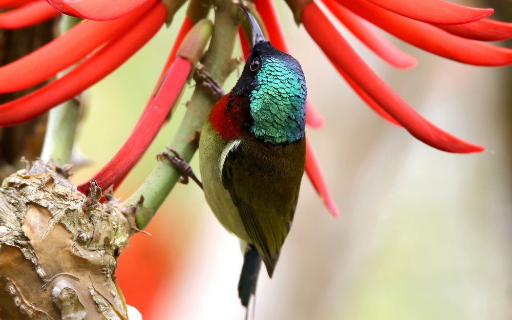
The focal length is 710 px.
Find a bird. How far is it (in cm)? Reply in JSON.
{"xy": [255, 156], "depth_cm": 22.0}
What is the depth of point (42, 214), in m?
0.15
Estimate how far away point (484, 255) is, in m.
0.31
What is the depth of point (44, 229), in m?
0.15
